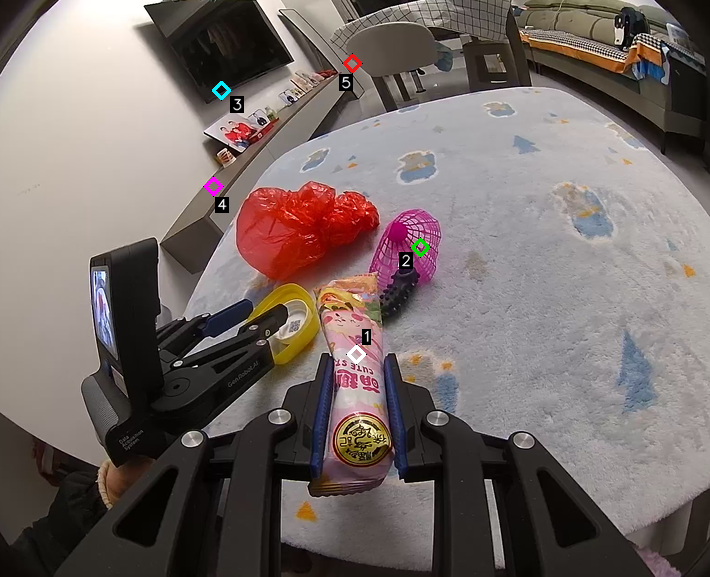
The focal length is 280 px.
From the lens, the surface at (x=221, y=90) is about 46 in away.
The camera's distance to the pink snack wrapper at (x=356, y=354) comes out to 4 in.
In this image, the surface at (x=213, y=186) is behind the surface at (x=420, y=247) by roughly 31 in.
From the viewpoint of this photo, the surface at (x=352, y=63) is 105 in away.
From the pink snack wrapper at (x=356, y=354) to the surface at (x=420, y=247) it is 6 in.
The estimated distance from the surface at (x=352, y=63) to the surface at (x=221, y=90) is 92 in.
